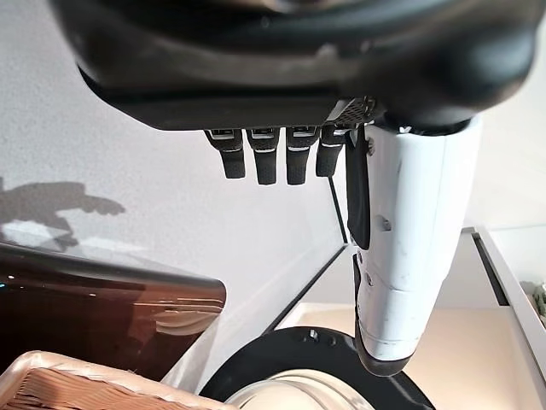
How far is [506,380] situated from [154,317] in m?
0.593

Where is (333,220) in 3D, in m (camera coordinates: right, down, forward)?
(0.273, 0.105, 1.416)

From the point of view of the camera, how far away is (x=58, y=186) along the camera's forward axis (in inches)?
18.73

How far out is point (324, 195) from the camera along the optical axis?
54.48 inches

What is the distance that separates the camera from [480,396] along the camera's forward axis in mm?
478

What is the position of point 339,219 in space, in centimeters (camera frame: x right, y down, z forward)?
(31.7, 10.0, 148.1)

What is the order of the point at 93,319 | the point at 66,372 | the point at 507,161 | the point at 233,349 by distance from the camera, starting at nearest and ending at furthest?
the point at 66,372 < the point at 93,319 < the point at 233,349 < the point at 507,161

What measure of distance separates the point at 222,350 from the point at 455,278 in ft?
2.318

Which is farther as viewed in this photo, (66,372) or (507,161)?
(507,161)

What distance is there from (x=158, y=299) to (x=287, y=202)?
2.694ft

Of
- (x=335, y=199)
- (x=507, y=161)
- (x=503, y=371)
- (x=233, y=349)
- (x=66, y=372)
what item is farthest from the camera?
(x=335, y=199)

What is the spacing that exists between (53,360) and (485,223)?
136.1cm

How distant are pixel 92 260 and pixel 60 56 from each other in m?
0.473

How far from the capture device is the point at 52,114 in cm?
48.1

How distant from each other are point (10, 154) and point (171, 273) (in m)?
0.367

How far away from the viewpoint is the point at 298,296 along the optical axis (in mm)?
1004

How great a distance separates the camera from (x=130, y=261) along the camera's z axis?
1.833 feet

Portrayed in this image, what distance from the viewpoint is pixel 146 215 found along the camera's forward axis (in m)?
0.601

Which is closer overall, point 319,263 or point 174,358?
point 174,358

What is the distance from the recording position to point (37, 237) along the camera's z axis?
0.447m

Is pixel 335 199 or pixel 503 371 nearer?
pixel 503 371

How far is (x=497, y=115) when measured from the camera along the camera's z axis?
102.0 cm

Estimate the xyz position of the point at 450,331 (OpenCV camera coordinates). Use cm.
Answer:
(40.0, 30.9, 64.6)
